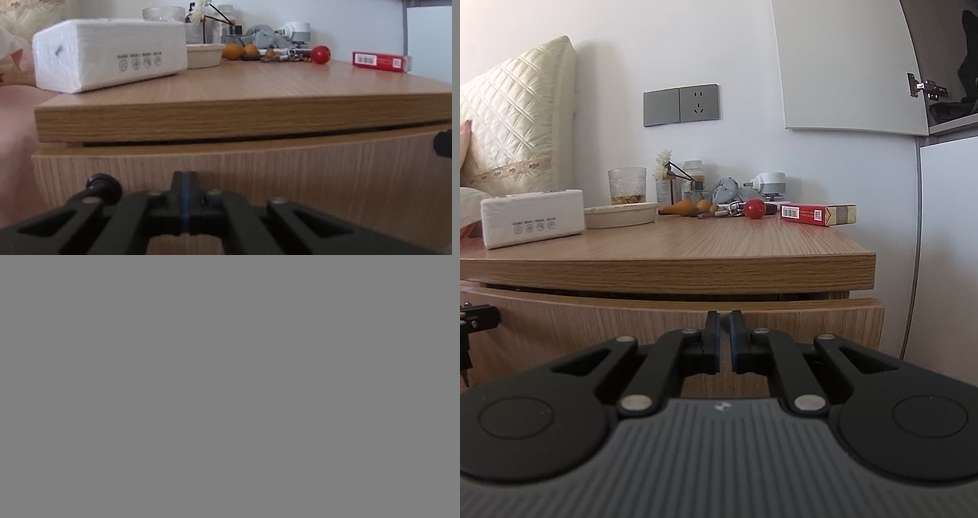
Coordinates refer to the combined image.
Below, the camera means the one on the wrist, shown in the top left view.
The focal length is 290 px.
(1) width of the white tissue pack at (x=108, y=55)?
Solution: Looks like 0.055 m.
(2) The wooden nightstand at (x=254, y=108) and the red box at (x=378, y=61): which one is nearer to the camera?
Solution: I'd say the wooden nightstand.
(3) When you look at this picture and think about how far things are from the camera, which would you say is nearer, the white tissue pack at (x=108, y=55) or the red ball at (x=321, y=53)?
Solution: That would be the white tissue pack.
